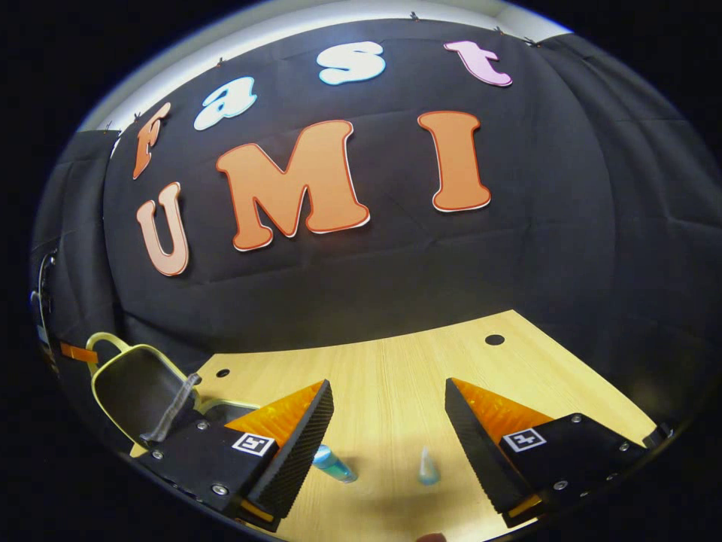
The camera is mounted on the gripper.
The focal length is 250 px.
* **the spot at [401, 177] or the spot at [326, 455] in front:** The spot at [326, 455]
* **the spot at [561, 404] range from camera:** 262 millimetres
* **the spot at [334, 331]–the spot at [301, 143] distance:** 574 millimetres
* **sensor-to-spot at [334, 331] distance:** 678 millimetres
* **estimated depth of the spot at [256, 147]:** 488 millimetres
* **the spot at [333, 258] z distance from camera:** 593 millimetres
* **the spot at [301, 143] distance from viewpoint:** 486 millimetres
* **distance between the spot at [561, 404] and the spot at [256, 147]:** 924 millimetres
